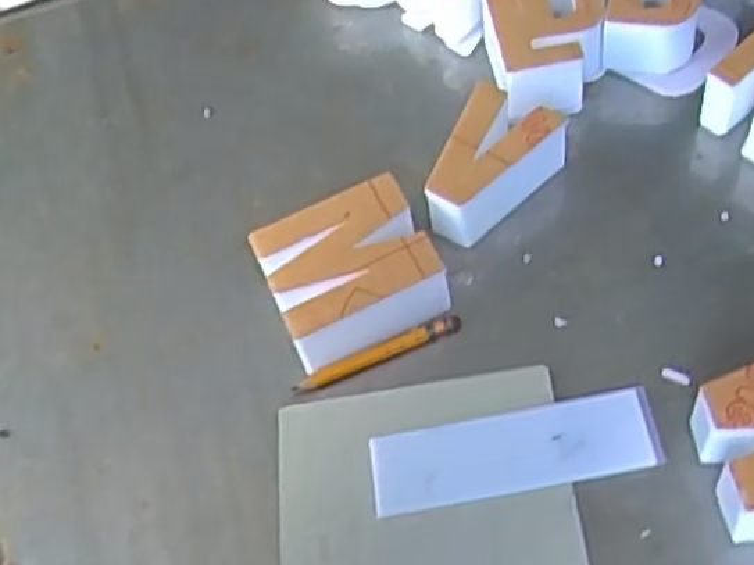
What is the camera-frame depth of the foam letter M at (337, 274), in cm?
51.0
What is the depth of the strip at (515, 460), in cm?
46.0
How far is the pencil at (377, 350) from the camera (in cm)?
49.7
